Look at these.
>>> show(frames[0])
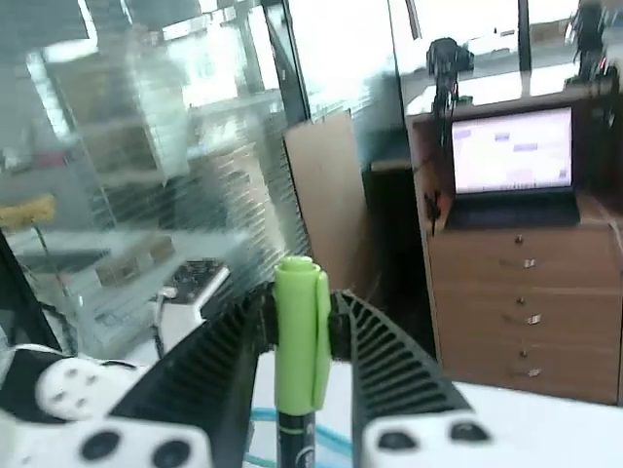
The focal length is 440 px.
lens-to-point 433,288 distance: 132.8 cm
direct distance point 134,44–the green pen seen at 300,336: 88.6 cm
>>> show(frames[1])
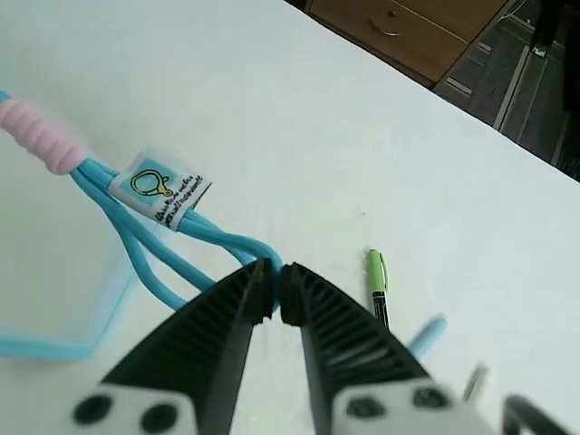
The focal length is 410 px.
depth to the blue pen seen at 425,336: 37.5 cm
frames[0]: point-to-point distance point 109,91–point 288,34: 62.1 cm
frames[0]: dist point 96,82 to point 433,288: 102.6 cm
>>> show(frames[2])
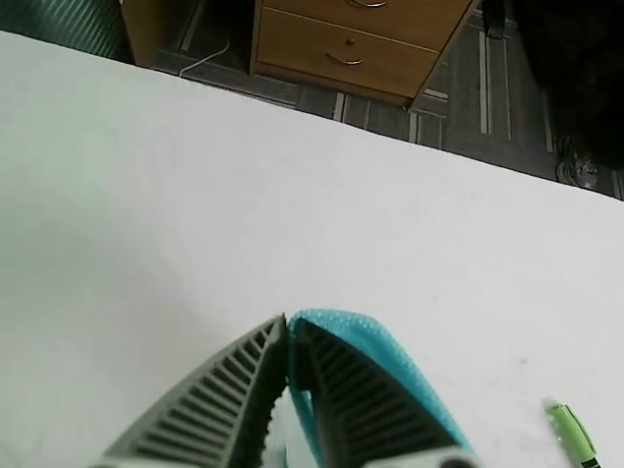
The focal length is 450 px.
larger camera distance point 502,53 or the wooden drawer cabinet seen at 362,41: point 502,53
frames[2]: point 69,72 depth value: 25.7 cm
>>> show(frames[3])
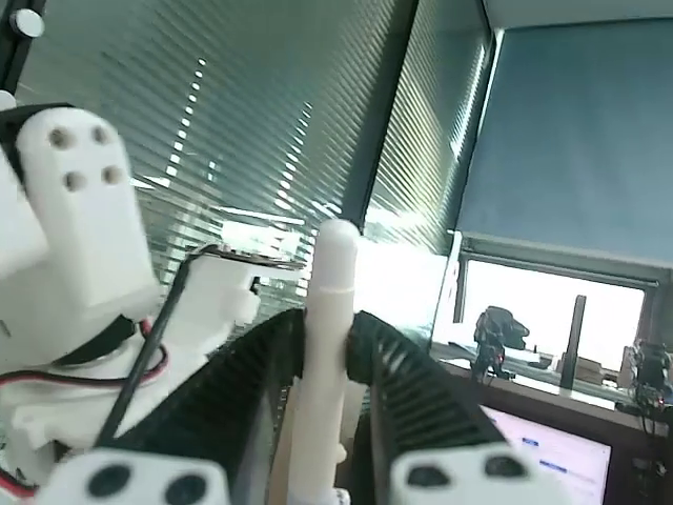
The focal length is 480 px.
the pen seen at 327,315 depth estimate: 12.9 cm
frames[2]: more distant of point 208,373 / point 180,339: point 180,339
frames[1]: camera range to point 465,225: 42.4 cm
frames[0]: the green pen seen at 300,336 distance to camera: 12.3 cm
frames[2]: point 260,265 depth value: 27.5 cm
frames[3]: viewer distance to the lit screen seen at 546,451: 115.5 cm
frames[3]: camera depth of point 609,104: 190.9 cm
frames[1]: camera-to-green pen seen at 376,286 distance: 37.7 cm
